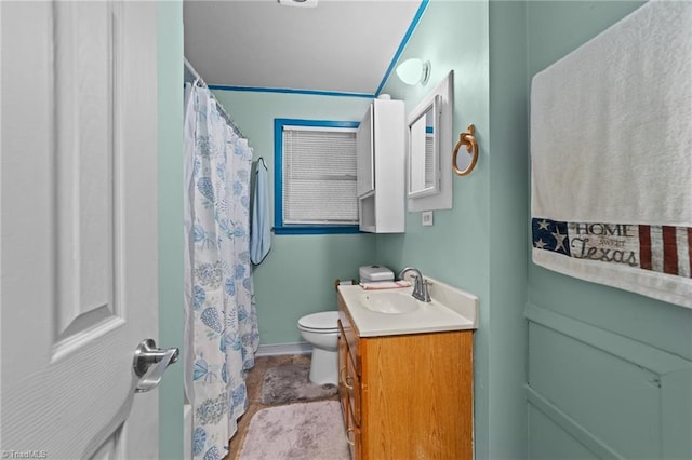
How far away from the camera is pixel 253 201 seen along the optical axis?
7.97 feet

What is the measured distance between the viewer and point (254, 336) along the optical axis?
232 centimetres

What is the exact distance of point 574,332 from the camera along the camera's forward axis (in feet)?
2.76

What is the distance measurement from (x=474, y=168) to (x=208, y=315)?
137 centimetres

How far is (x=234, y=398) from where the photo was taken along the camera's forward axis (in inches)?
64.0

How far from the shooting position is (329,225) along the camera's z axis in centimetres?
259

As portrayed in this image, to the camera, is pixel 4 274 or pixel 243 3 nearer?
pixel 4 274

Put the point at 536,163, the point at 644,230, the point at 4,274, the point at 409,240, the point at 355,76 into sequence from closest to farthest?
the point at 4,274, the point at 644,230, the point at 536,163, the point at 409,240, the point at 355,76

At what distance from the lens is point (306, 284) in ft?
8.38

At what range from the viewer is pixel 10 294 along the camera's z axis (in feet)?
0.90

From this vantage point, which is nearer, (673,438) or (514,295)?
(673,438)

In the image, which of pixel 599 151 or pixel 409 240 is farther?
pixel 409 240

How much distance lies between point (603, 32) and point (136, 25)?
1044mm

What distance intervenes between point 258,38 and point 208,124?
83 cm

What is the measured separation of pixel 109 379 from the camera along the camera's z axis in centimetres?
41

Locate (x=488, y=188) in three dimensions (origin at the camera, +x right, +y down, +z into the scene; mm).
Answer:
(532, -156, 1043)

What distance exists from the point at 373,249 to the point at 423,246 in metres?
1.07

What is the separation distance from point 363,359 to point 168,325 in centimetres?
64

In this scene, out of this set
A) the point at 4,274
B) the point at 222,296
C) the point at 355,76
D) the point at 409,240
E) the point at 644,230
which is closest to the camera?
the point at 4,274

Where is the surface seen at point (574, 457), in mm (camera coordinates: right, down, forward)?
(695, 691, 847)

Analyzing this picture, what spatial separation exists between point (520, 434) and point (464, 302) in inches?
19.5

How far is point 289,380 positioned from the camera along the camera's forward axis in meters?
2.08

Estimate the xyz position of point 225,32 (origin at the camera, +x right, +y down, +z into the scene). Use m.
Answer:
(-0.76, -1.25, 1.76)
